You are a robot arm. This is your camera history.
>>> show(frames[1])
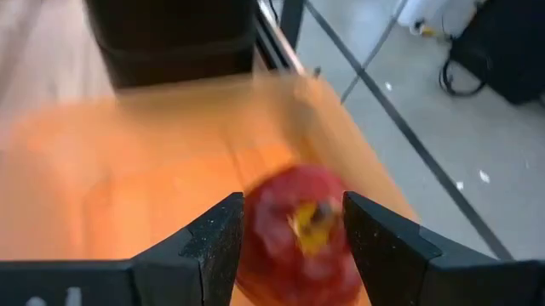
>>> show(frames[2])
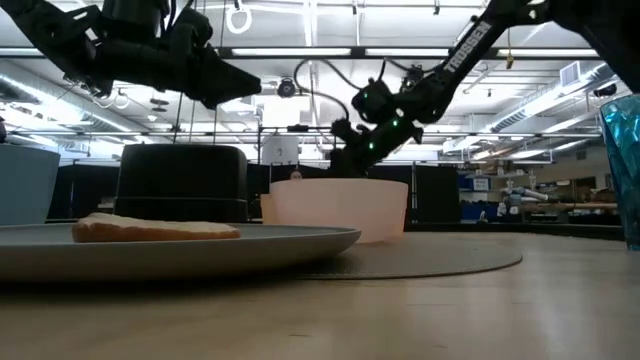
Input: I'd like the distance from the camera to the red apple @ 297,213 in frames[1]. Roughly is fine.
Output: ~12 centimetres
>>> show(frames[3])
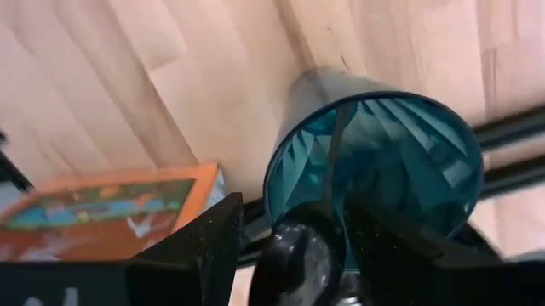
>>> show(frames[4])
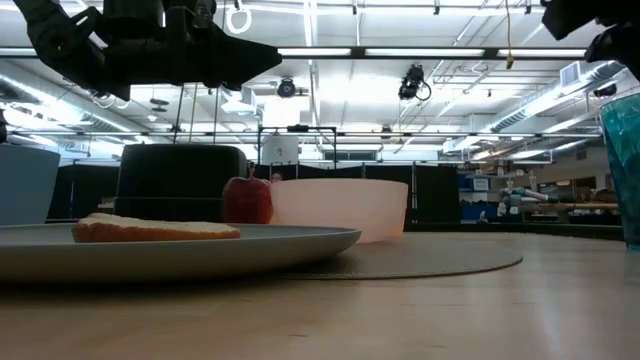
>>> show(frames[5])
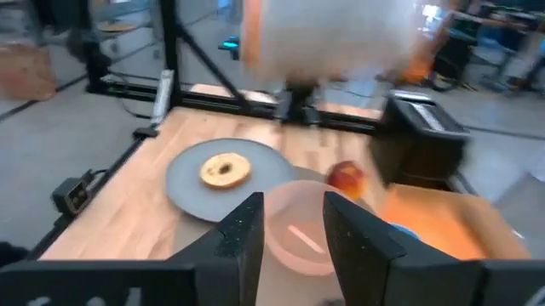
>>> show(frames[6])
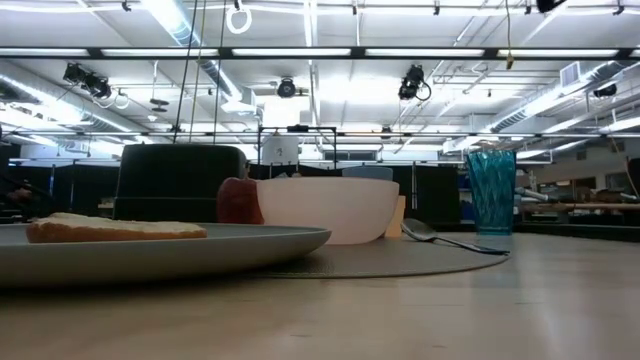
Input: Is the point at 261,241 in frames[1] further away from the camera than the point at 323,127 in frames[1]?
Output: no
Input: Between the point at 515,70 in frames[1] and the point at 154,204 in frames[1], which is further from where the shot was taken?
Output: the point at 515,70 in frames[1]
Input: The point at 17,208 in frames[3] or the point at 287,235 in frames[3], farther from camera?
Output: the point at 17,208 in frames[3]
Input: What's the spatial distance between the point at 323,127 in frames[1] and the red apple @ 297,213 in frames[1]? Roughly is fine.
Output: ~11 centimetres
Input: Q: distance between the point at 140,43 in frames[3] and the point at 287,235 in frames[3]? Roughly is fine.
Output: ~24 centimetres
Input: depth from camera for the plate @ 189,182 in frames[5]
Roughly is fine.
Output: ~56 centimetres
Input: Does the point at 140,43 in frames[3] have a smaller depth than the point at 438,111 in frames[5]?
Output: yes
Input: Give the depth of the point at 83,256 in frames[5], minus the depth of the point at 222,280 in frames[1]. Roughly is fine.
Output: 34 centimetres
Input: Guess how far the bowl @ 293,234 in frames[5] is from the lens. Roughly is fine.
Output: ~48 centimetres
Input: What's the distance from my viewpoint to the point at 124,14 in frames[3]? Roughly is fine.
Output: ~24 centimetres
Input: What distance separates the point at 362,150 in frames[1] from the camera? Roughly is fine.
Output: ~18 centimetres
